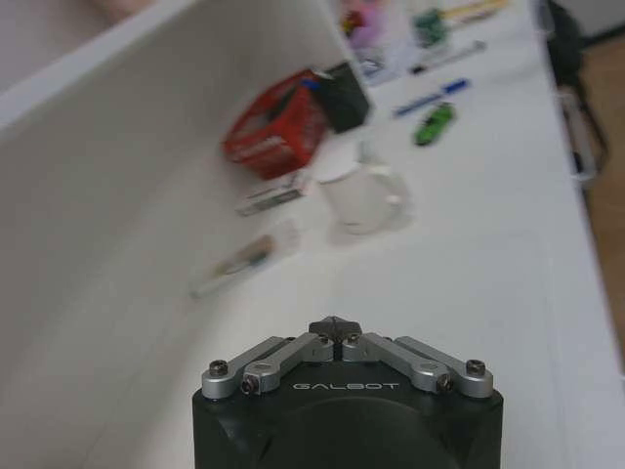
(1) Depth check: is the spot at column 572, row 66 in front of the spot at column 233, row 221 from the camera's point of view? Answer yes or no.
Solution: no
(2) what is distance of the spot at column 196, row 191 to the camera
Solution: 72.2 centimeters
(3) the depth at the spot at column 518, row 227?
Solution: 38.9 centimeters
